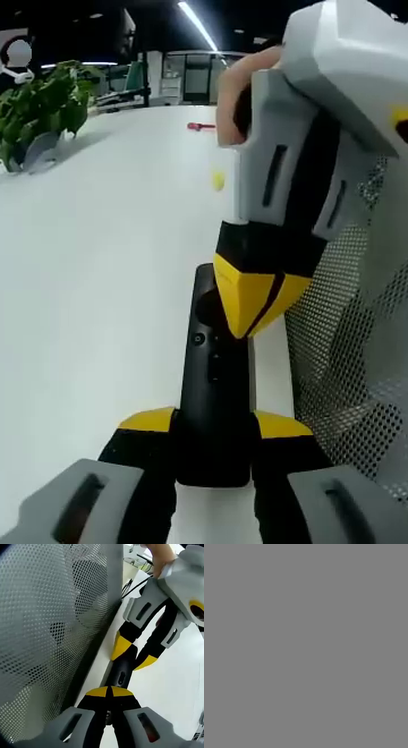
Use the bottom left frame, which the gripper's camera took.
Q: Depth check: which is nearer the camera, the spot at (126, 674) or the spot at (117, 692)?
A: the spot at (117, 692)
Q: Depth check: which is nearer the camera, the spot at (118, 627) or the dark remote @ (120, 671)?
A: the dark remote @ (120, 671)
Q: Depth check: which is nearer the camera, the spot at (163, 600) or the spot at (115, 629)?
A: the spot at (163, 600)
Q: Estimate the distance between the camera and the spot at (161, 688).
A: 16.3 centimeters
